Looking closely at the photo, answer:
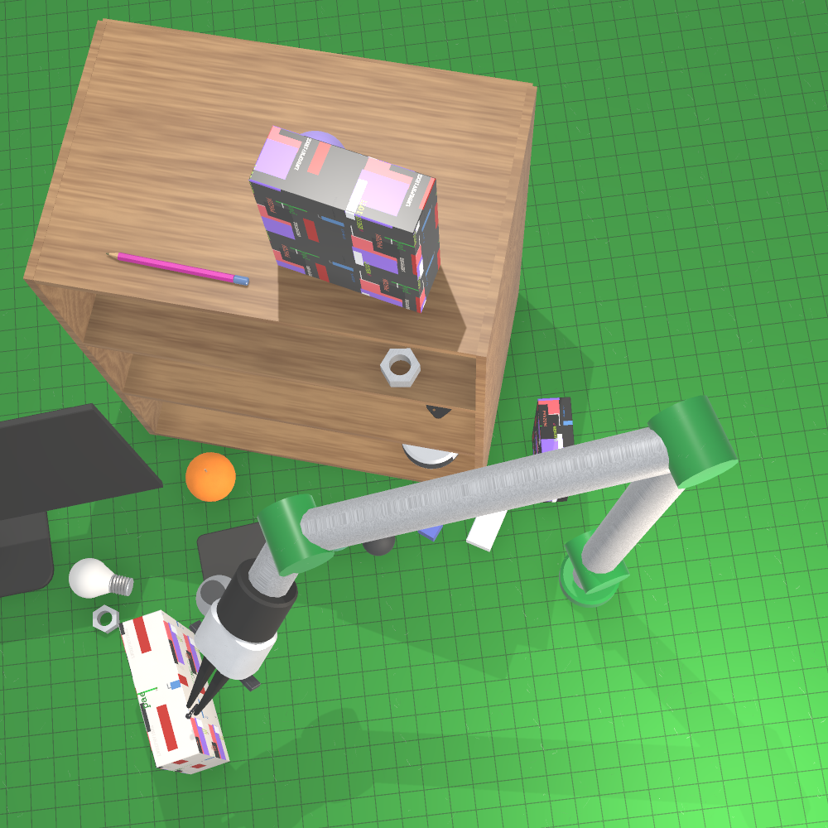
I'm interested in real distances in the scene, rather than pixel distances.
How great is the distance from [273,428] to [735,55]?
89.1 cm

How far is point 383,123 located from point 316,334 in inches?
10.40

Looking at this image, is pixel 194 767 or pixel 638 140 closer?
pixel 194 767

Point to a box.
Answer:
(167, 693)

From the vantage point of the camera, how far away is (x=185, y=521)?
1928 mm

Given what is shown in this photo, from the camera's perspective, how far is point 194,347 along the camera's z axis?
5.195 feet

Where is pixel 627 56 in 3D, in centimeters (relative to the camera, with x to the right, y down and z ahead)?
(32.1, -53.8, 210.5)

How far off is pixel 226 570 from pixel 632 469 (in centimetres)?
77.7

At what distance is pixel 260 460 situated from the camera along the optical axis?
6.391ft

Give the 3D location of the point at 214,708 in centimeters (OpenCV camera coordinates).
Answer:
(-26.4, 38.8, 184.4)

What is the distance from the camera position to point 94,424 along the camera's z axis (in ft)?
5.081

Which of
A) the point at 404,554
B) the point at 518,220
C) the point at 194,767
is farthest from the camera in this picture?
the point at 404,554

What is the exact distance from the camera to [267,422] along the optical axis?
1953 millimetres

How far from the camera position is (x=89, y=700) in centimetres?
186.3

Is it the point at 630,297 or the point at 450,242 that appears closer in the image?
the point at 450,242

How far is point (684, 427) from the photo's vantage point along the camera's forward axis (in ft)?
4.138

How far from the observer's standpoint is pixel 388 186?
1209 millimetres

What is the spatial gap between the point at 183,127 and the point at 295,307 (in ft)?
0.769
